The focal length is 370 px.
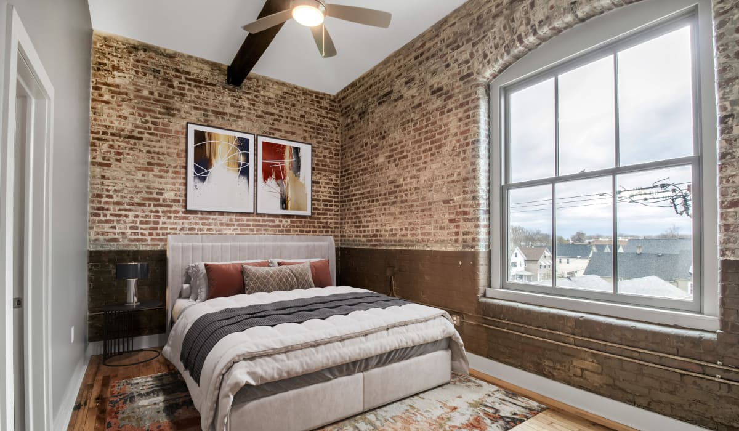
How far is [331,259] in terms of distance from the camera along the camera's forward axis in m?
5.62

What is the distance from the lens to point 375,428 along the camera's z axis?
2605 millimetres

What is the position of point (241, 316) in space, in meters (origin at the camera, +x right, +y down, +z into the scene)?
(-1.04, 0.82, 3.00)

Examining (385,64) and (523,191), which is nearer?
(523,191)

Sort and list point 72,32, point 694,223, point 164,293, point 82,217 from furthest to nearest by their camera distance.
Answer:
point 164,293 > point 82,217 > point 72,32 > point 694,223

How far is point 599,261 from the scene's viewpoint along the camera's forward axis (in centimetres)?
305

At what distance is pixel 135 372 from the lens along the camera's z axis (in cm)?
357

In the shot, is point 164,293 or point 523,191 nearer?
point 523,191

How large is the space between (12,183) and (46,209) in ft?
2.89

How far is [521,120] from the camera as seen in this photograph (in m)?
3.77

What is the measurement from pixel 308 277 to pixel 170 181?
2.16 metres

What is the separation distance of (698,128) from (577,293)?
150 cm

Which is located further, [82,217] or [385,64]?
[385,64]

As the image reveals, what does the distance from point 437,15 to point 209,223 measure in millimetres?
3824

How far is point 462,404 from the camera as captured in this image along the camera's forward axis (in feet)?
9.73

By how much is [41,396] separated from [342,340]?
178 centimetres

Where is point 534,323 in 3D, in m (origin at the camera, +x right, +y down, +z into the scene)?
(1.47, 0.96, 3.28)

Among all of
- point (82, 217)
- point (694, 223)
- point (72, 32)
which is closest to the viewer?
point (694, 223)

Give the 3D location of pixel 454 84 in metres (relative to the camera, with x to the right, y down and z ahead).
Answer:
(0.95, -1.45, 4.09)

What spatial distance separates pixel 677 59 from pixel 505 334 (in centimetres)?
260

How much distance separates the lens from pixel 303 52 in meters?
4.87

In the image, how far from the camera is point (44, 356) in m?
2.08

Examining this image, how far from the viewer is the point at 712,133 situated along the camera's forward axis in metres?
2.45
